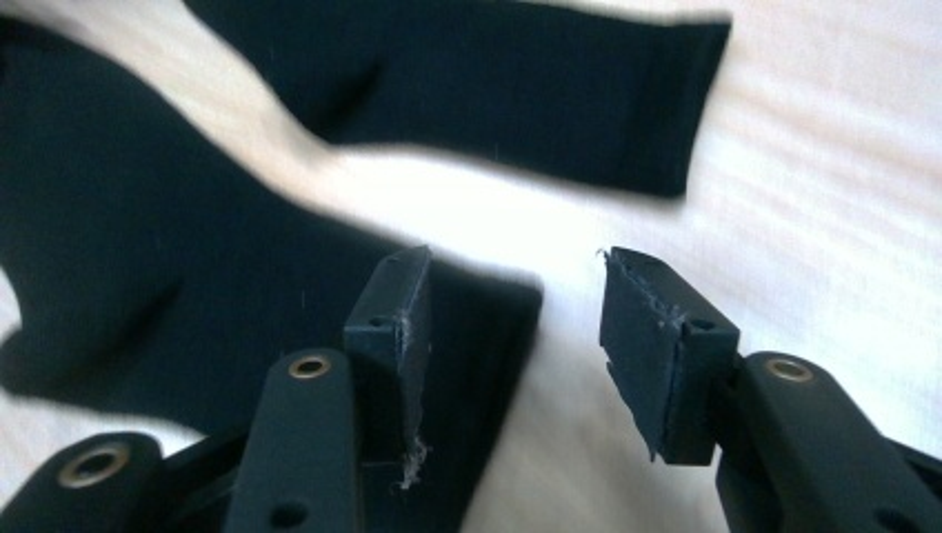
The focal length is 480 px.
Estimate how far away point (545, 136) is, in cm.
15.5
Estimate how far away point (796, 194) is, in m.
0.140
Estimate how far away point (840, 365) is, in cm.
12.0
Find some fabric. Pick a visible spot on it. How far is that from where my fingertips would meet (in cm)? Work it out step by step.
Where the fingertips would meet: at (508, 294), depth ~ 11.2 cm
Fabric: at (558, 92), depth ~ 16.0 cm
Ahead = object depth - fingertip depth = 16.0 - 11.2 = 4.8 cm
Right of the fingertips ~ 2.1 cm
Down from the fingertips ~ -6.4 cm
Total distance = sqrt(ahead**2 + right**2 + down**2) = sqrt(4.8**2 + 2.1**2 + (-6.4)**2) = 8.3 cm
